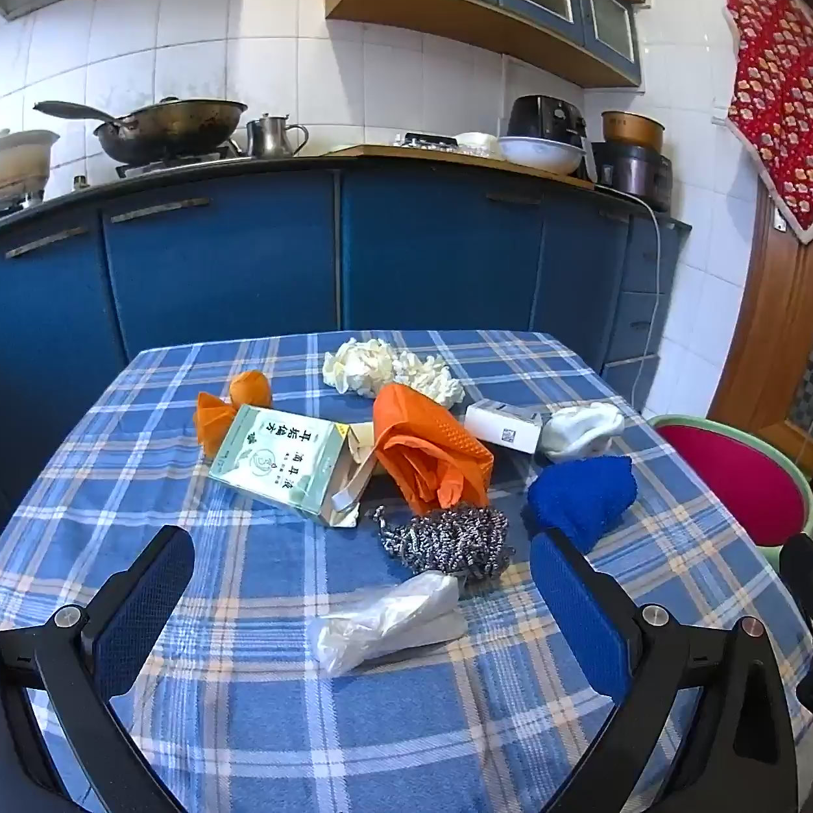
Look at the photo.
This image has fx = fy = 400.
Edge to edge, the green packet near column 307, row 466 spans 0.058m.
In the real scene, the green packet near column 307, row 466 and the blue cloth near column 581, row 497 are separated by 0.166m, point to point.
